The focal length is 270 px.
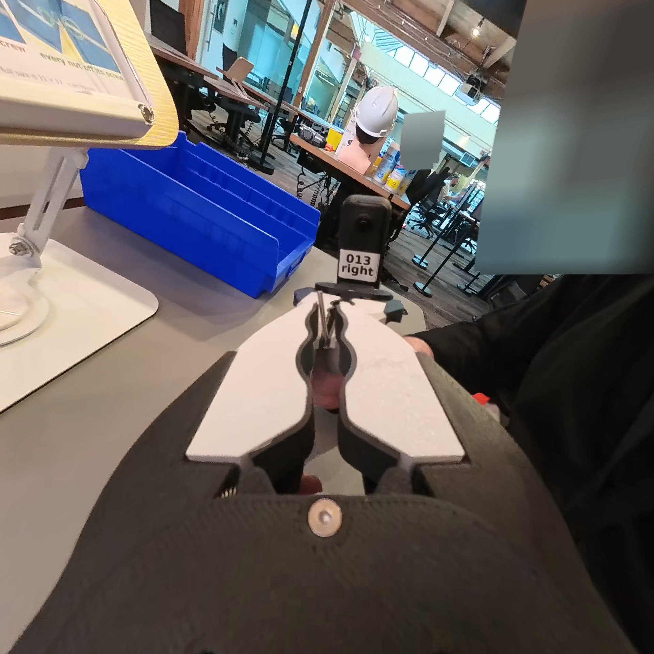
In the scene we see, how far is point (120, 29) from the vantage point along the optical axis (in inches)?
8.59

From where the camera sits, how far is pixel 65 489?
0.170 metres

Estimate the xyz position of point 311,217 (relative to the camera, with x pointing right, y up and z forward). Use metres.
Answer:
(-0.028, 0.204, 0.511)

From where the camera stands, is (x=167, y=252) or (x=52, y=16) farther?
(x=167, y=252)

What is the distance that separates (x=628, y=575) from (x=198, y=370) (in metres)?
0.349

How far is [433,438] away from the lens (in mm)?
67

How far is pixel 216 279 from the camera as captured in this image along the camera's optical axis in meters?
0.390

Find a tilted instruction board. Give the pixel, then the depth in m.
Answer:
(71,71), 0.175 m

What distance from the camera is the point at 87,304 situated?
26.6 centimetres

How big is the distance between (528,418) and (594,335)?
96 mm

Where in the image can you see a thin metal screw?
(322, 308)

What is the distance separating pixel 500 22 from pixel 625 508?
14.854 feet

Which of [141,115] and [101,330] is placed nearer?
[141,115]

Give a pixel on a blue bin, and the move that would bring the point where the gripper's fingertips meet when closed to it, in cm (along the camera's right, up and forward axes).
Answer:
(198, 219), offset (-16.0, 12.4, 20.0)

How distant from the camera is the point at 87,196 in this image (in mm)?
368

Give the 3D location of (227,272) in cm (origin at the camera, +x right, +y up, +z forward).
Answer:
(-13.8, 7.6, 38.2)

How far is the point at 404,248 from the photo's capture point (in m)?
4.162

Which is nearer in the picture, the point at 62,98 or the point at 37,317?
the point at 62,98

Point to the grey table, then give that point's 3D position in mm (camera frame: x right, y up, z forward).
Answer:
(106,407), at (-171, -62, 213)

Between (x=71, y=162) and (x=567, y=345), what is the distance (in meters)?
0.456

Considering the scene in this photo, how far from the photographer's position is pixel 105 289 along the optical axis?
0.286 metres
